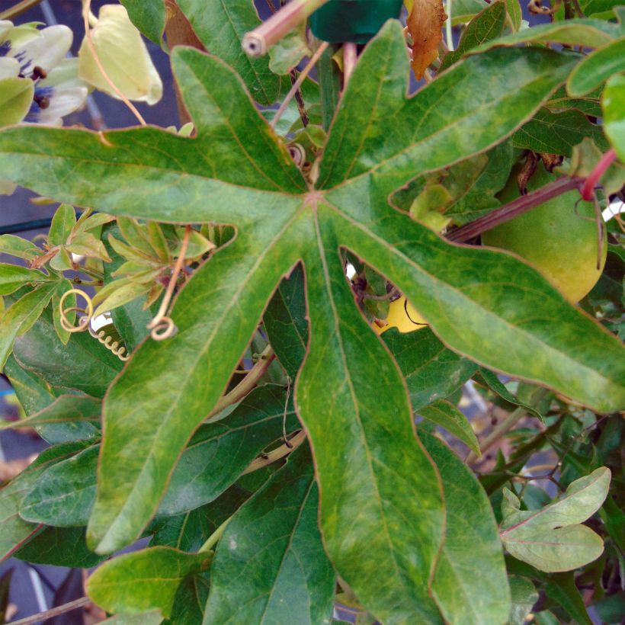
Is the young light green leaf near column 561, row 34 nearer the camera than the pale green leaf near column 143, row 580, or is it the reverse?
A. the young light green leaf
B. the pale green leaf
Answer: A. the young light green leaf
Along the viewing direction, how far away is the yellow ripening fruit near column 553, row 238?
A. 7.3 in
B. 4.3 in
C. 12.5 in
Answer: C. 12.5 in
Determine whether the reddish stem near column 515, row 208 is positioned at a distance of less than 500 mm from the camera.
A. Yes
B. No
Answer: A. Yes
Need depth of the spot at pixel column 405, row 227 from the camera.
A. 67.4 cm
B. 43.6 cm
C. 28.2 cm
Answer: C. 28.2 cm
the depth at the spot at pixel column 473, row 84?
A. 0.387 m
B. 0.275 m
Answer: B. 0.275 m
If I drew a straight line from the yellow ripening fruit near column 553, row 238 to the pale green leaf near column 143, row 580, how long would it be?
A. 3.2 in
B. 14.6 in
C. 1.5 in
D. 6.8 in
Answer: D. 6.8 in
